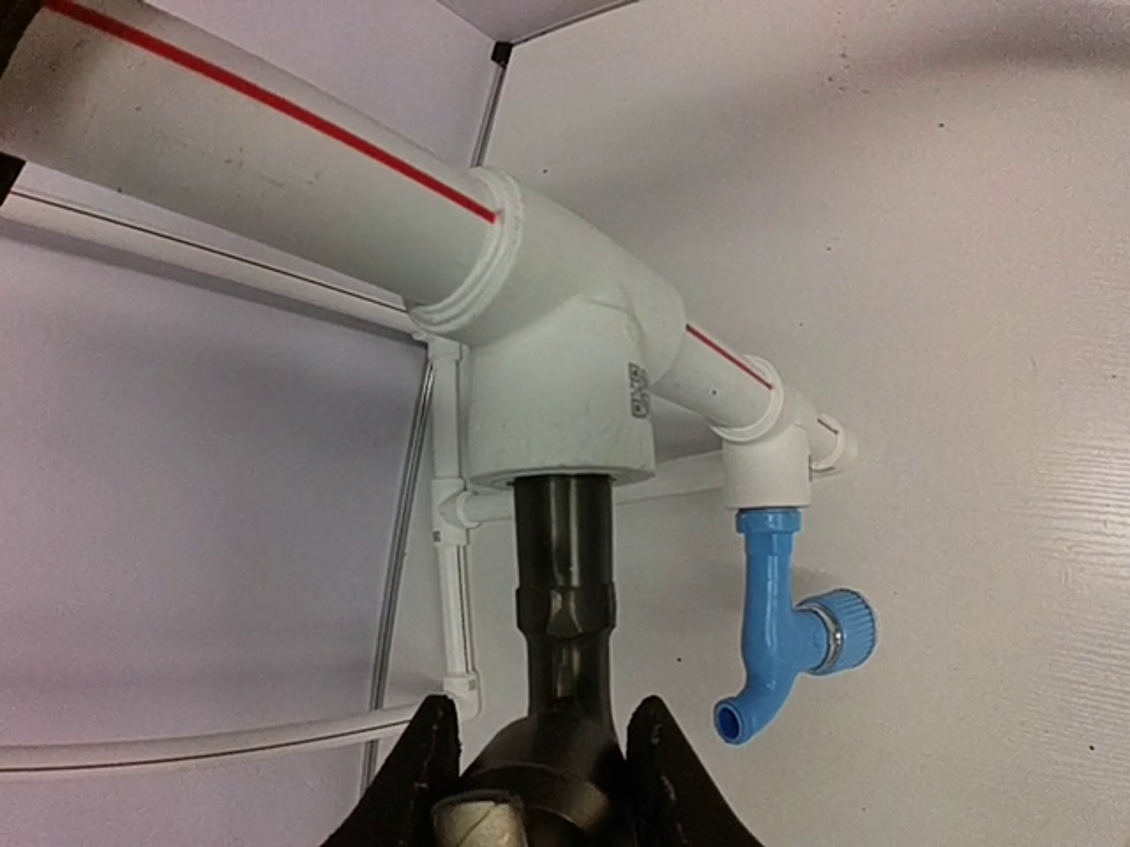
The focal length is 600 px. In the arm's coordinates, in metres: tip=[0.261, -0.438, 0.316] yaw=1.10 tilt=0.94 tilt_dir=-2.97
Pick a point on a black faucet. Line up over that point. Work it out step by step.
Black faucet: pixel (562, 584)
Going straight down, the gripper lands at: (552, 717)
Offset right in the image: about -0.003 m
Offset up in the image: about 0.023 m
Image right, in the arm's axes = (cos(yaw), sin(yaw)) = (cos(1.10), sin(1.10)) = (0.454, 0.891)
Image up, in the arm's axes = (-sin(yaw), cos(yaw)) = (-0.891, 0.454)
Move = offset right * image right + offset up * image up = -0.003 * (0.454, 0.891) + 0.023 * (-0.891, 0.454) = (-0.022, 0.008) m
Goal = tip + move = (0.261, -0.438) + (-0.022, 0.008) = (0.239, -0.430) m
Distance to move = sqrt((-0.022)^2 + 0.008^2) = 0.023 m
Already lined up (within 0.02 m)? 0.023 >= 0.02, so no
